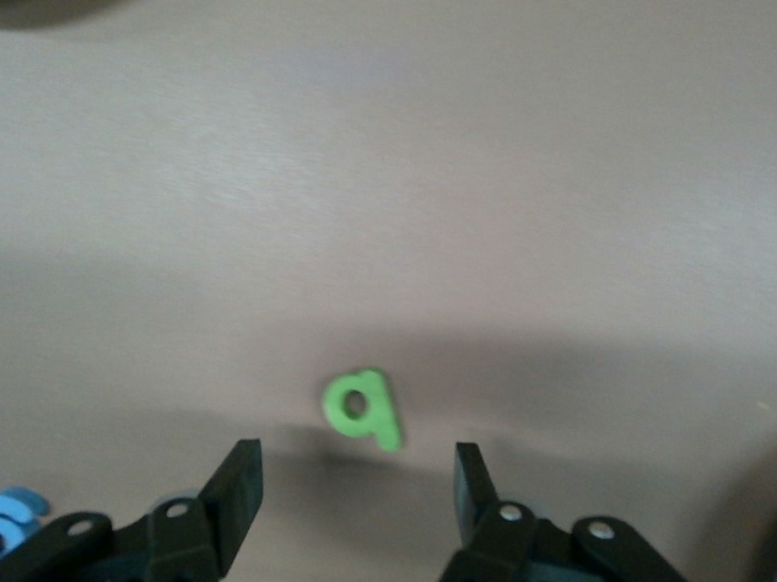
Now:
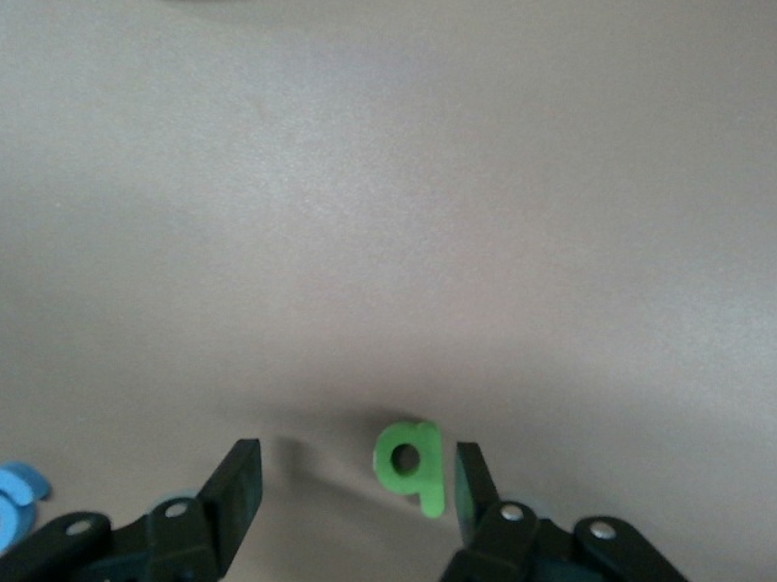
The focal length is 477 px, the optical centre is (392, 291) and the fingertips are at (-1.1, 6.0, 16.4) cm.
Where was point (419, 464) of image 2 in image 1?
[369, 407]
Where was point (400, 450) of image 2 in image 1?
[348, 397]
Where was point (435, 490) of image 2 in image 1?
[389, 428]
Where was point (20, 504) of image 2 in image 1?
[21, 522]
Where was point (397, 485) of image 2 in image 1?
[350, 428]
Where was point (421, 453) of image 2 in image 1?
[370, 397]
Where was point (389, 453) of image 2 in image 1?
[339, 401]
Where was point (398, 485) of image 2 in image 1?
[352, 428]
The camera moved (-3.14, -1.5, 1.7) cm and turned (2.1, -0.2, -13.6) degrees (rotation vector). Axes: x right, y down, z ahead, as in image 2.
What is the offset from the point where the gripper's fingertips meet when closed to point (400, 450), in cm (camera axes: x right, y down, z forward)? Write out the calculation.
Match in image 1: (348, 397)
Lens distortion: small
Corrected for the turn = (348, 397) rotated by (-2.1, 0.2, 13.6) degrees = (323, 402)
Shift in x = 323 - 400 = -77 px
Pixels from centre = 323 - 392 = -69 px
Depth = (focal length * move right - pixels from centre * move ahead) / shift = (477 * (-3.14) - (-69) * 1.7) / (-77) = (-1497.78 - (-117.3)) / (-77) = -1380.48 / (-77) = 17.9 cm
Right of the camera = (x - centre x) * depth / focal length = (400 - 392) * 17.9 / 477 = 0.3 cm
Down from the camera = (y - centre y) * depth / focal length = (450 - 291) * 17.9 / 477 = 6.0 cm
Offset = (right, down, depth) - fingertips = (0.3, 6.0, 17.9) - (-1.1, 6.0, 16.4) = (1.4, 0.0, 1.5) cm
Would closing now pinch that exact spot? maybe
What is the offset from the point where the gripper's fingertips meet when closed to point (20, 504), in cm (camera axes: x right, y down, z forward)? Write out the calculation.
Match in image 1: (21, 522)
Lens distortion: small
Corrected for the turn = (21, 522) rotated by (-2.1, 0.2, 13.6) degrees = (-28, 448)
Shift in y = 448 - 504 = -56 px
Pixels from centre = 448 - 291 = 157 px
Depth = (focal length * move down - pixels from centre * move ahead) / shift = (477 * (-1.5) - 157 * 1.7) / (-56) = (-715.5 - 266.9) / (-56) = -982.4 / (-56) = 17.5 cm
Right of the camera ~ -13.8 cm
Down from the camera ~ 7.9 cm
Offset = (right, down, depth) - fingertips = (-13.8, 7.9, 17.5) - (-1.1, 6.0, 16.4) = (-12.7, 1.9, 1.1) cm
Would closing now pinch that exact spot? no
